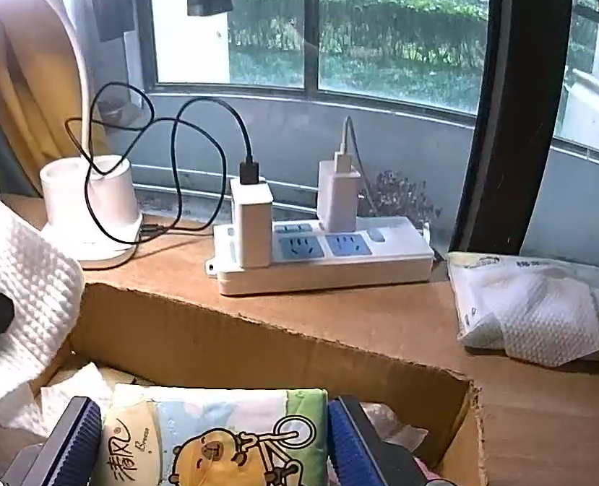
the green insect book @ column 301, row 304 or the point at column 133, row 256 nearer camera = not found
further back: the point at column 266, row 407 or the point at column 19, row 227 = the point at column 19, row 227
